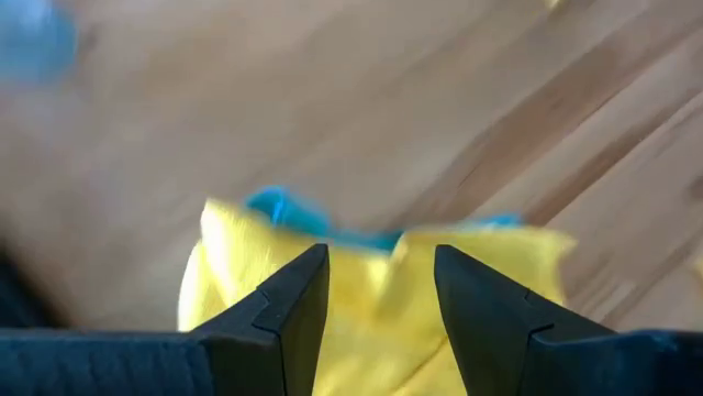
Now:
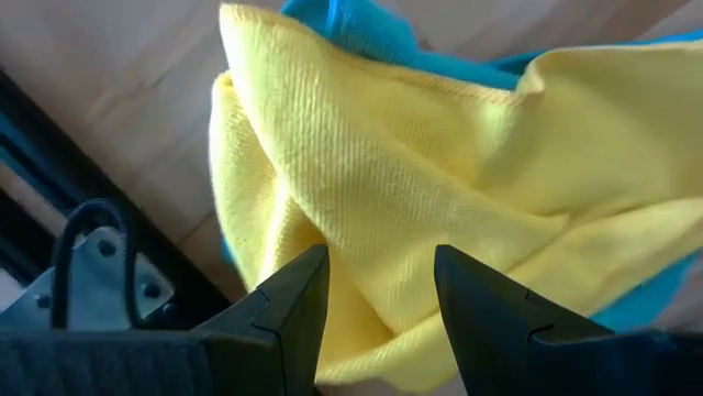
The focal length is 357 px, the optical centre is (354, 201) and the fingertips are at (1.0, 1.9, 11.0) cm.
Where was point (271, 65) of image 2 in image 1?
[239, 238]
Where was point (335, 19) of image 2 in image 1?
[281, 210]
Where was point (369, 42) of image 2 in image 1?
[303, 222]
